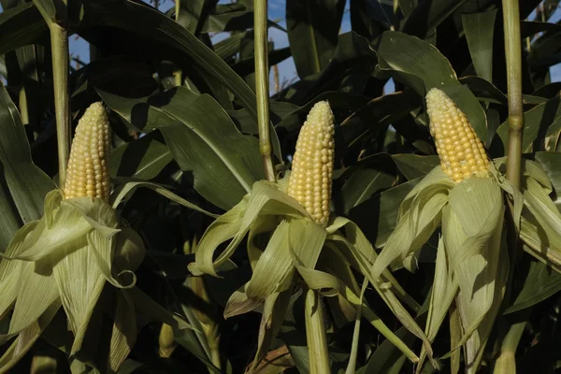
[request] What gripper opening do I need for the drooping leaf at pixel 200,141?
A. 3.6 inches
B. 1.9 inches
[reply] A
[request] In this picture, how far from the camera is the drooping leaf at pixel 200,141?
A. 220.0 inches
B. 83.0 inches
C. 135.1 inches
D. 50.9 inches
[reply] D
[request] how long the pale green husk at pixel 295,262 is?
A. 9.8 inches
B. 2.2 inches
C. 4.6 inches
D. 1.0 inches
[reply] A
